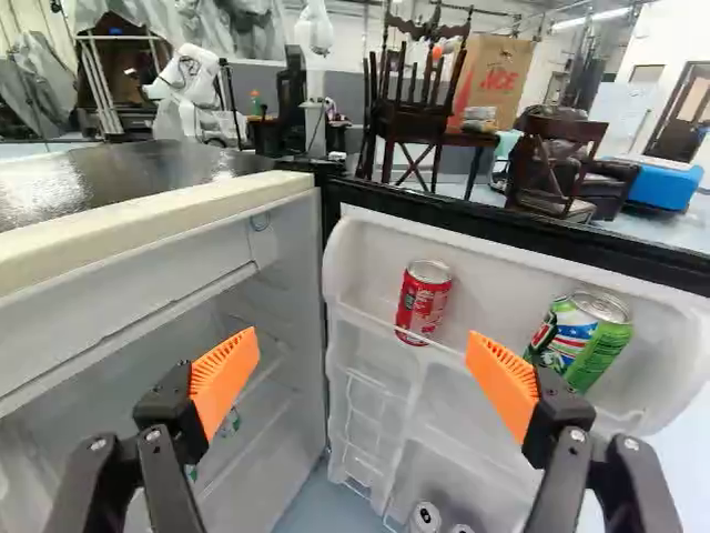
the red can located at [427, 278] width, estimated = 5.2 centimeters
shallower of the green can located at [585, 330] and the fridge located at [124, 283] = the green can
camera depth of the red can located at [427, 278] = 29.7 centimeters
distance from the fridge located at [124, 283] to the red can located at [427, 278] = 32.5 centimeters
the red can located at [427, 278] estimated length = 9.1 centimeters
